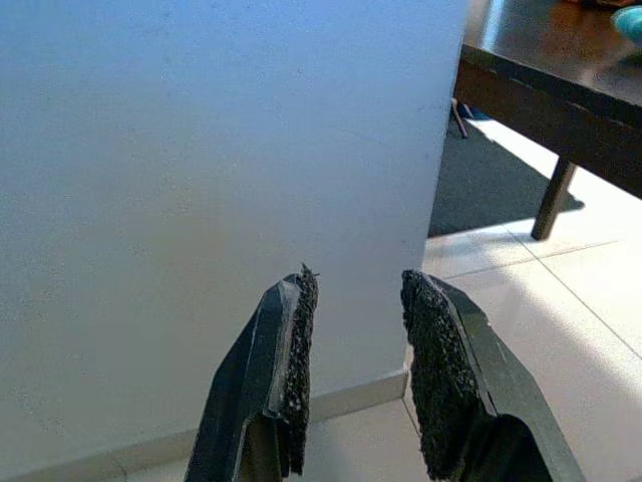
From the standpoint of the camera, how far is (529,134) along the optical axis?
39.9 cm

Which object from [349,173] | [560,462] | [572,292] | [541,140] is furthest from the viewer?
[572,292]

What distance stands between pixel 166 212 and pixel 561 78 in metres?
0.40

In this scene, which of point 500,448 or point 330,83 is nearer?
point 500,448

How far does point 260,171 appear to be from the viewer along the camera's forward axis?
1.469 ft

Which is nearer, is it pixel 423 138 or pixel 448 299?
pixel 448 299

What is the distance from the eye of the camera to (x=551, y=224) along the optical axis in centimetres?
139.5

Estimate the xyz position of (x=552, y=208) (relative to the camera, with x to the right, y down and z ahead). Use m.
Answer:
(0.758, -0.091, 1.333)

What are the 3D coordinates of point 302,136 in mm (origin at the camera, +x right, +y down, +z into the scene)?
(-21, -108, 441)

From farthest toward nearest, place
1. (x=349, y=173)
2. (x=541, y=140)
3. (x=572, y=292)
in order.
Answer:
(x=572, y=292) → (x=349, y=173) → (x=541, y=140)

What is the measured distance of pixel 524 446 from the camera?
0.213 ft

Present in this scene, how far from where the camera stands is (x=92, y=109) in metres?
0.37

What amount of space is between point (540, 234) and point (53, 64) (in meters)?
1.45

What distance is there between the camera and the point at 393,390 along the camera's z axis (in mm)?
783

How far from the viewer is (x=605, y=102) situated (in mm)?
321

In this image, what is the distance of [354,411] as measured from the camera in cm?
78.6

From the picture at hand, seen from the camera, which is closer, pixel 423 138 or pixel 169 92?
pixel 169 92

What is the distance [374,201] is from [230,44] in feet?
0.81

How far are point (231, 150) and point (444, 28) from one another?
10.10 inches

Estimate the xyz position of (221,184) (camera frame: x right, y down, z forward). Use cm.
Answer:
(-10.9, -5.6, 44.2)

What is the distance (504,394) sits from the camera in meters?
0.07

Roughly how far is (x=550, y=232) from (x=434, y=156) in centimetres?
113.7

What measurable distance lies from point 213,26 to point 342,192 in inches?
8.84
